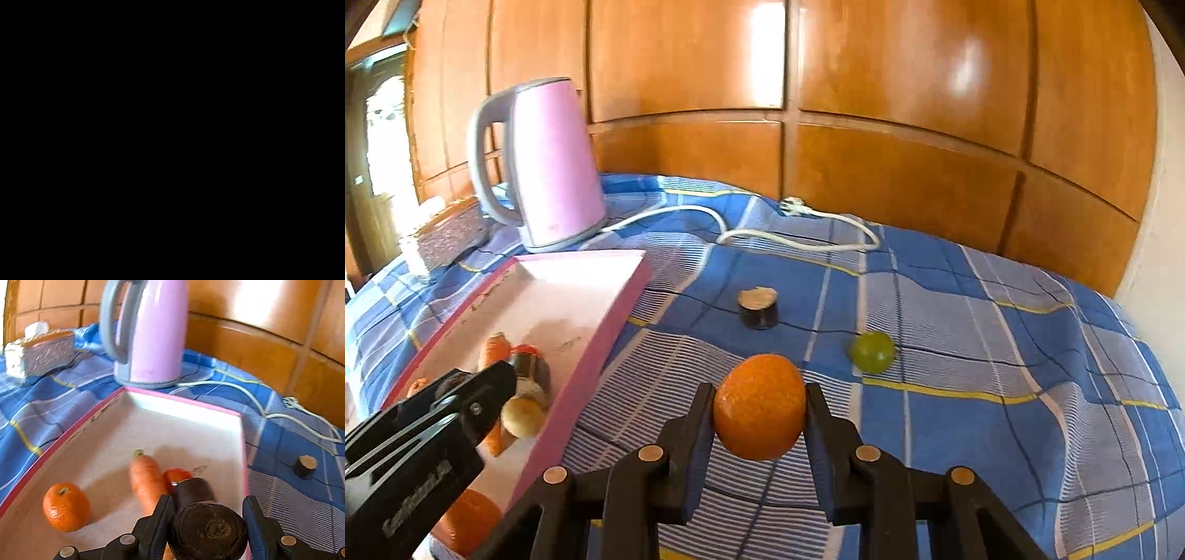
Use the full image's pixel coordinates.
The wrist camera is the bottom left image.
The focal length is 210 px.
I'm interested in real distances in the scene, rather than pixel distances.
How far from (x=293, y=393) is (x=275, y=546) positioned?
0.51 meters

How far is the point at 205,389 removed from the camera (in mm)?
435

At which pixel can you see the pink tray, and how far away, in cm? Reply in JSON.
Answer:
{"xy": [244, 467], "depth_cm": 19.5}

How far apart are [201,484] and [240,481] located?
0.05 meters

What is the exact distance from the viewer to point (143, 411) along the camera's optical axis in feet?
1.04

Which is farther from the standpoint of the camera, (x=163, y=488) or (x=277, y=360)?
(x=277, y=360)

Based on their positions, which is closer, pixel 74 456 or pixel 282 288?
pixel 74 456

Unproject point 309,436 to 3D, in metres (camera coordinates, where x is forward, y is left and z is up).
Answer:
(0.342, -0.267, -0.025)

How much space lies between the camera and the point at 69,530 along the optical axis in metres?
0.13

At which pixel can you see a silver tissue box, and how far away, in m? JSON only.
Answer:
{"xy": [40, 353], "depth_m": 0.390}

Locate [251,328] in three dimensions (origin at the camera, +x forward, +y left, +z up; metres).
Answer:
(0.464, -0.190, 0.241)

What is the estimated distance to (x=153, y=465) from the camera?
7.14 inches

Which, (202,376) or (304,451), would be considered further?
(202,376)

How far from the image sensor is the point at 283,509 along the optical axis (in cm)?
18.8

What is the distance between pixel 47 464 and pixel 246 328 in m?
0.51

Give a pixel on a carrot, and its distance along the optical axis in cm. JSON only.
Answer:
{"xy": [147, 480], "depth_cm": 16.7}

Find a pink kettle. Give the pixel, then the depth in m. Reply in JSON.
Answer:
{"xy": [148, 326], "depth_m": 0.340}

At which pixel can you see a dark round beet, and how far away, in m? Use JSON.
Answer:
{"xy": [209, 543], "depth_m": 0.085}

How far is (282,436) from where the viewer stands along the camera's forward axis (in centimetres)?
31.7

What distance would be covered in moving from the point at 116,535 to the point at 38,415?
0.23m

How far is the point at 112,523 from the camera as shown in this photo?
152 mm

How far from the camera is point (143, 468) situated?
0.18 metres
